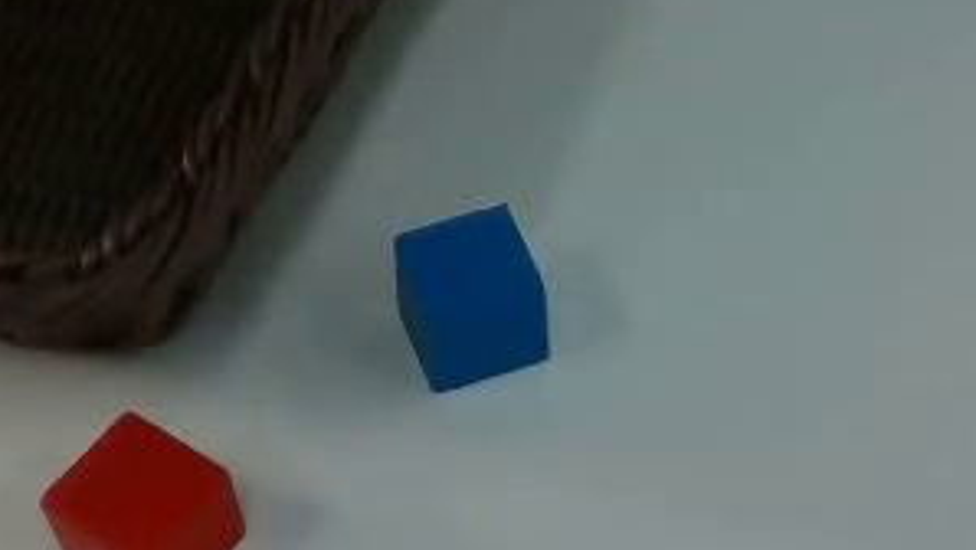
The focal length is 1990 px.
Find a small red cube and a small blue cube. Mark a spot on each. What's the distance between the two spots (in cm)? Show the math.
Small red cube: at (142, 515), depth ≈ 43.0 cm
Small blue cube: at (469, 299), depth ≈ 46.2 cm
Gap across the image ≈ 8.4 cm
Depth gap = 46.2 − 43.0 = 3.2 cm
Straight-line distance = √(gap across the image² + depth gap²) = √(8.4² + 3.2²) = 9.0 cm
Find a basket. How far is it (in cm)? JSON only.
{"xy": [283, 106], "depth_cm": 48.0}
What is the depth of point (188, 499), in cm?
43.3
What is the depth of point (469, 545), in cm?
45.3
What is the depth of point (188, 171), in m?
0.451
